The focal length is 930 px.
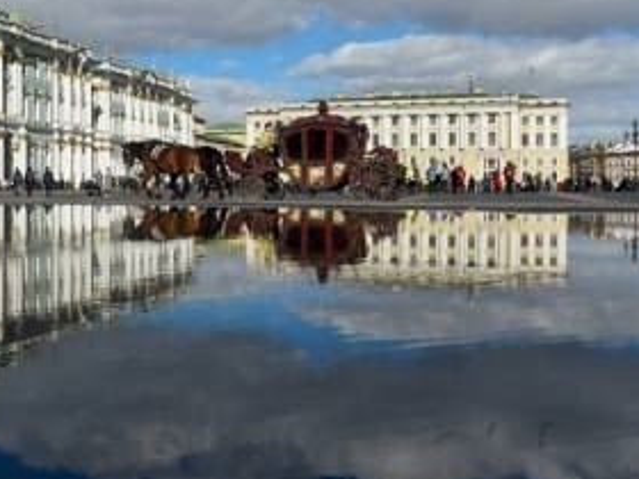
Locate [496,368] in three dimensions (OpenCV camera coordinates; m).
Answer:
(0.95, 0.70, 5.37)

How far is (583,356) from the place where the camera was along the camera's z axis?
5.76 meters

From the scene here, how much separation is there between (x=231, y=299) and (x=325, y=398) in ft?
11.0

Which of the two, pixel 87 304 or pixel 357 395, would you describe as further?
pixel 87 304

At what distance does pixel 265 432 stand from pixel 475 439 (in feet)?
2.77

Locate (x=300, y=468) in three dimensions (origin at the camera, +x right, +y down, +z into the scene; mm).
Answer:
(-78, 826, 3430)

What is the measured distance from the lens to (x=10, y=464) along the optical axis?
332 centimetres

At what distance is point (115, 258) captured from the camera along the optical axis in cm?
1091

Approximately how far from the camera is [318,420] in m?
4.09

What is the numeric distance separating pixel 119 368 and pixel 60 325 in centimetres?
143

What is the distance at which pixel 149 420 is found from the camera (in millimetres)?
3992

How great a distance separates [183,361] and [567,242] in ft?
34.6

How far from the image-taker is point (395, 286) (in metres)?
8.86

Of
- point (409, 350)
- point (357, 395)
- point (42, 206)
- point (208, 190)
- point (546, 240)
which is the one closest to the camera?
point (357, 395)

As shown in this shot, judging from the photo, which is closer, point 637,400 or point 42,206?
point 637,400

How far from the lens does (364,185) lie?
32.2 m

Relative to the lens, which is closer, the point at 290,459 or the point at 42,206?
the point at 290,459

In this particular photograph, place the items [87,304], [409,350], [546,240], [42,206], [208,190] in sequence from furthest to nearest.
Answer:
[208,190] → [42,206] → [546,240] → [87,304] → [409,350]

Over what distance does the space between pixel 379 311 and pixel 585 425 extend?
10.4 ft

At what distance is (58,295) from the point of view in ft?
25.2

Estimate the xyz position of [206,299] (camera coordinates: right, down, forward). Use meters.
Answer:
(-0.95, 0.51, 7.73)

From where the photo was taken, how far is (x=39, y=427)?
3.80 m

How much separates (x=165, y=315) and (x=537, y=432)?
3.47m
